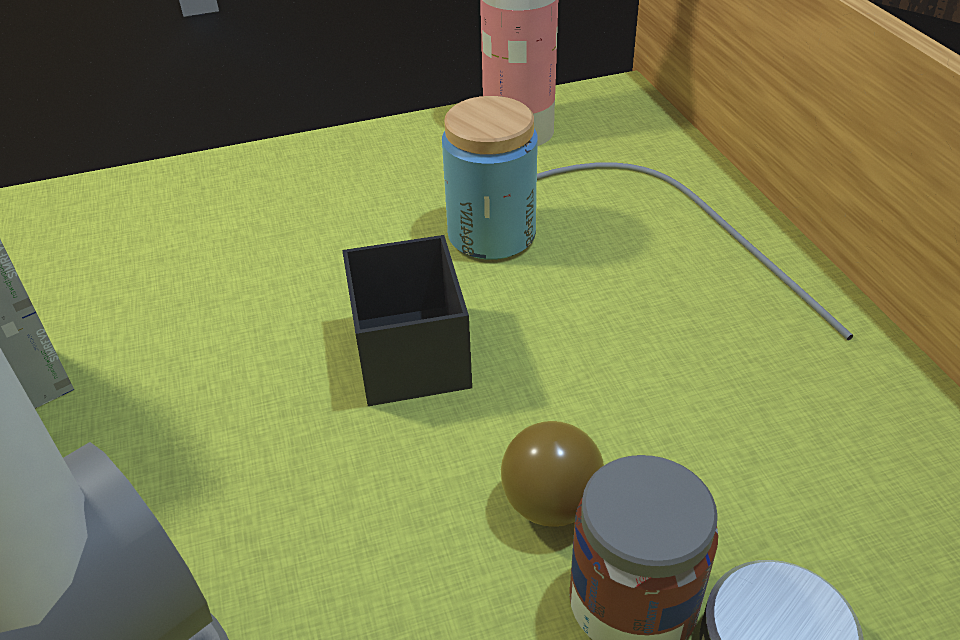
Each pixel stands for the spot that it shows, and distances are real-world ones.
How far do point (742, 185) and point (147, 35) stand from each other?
2.47 m

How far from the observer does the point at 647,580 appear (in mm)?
457

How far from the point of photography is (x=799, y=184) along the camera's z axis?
79.5 cm

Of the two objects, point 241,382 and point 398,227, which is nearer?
point 241,382

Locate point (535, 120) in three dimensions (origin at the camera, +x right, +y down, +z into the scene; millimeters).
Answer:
(57, -206, 910)

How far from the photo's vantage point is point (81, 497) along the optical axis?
0.38 metres

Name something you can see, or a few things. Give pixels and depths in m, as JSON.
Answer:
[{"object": "jar", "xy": [642, 550], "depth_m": 0.451}]

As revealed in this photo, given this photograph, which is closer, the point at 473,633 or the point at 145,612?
the point at 145,612

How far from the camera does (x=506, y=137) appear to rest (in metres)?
0.71

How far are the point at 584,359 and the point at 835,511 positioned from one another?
0.21 metres

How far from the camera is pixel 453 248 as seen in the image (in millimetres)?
805

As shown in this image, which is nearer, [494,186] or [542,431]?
[542,431]

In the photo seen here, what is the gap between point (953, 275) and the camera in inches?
25.25

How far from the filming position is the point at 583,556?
476 millimetres

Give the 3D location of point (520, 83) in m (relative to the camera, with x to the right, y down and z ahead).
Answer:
(0.040, -0.236, 0.878)

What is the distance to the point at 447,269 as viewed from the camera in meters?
0.68

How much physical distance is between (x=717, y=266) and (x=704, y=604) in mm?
334

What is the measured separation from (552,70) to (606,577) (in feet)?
1.89
